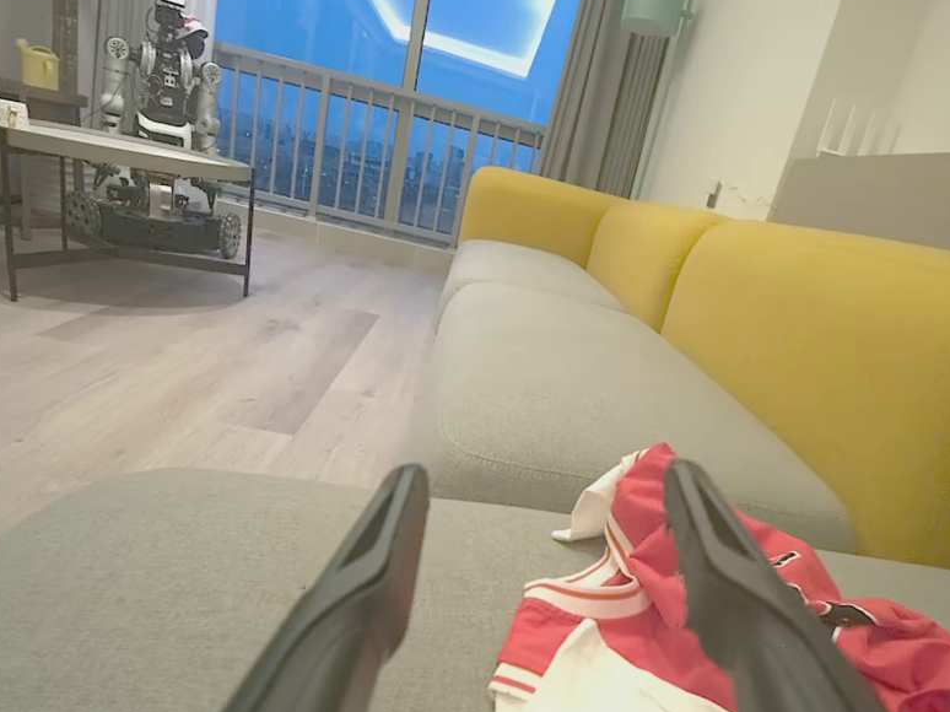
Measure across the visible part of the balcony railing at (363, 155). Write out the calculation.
True size ≈ 75.6 cm
Endpoints: (347, 221), (382, 84)
Size in pixels = sqrt((382 - 347)^2 + (221 - 84)^2) = 141 px
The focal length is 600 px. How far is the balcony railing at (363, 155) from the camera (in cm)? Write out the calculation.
Distance = focal length * true size / size in pixels = 600 * 75.6 / 141 = 321.7 cm
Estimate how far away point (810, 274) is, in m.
1.015
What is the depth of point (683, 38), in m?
2.887
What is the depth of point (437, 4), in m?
3.182
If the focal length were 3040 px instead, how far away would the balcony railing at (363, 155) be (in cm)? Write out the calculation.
Distance = focal length * true size / size in pixels = 3040 * 75.6 / 141 = 1630.0 cm
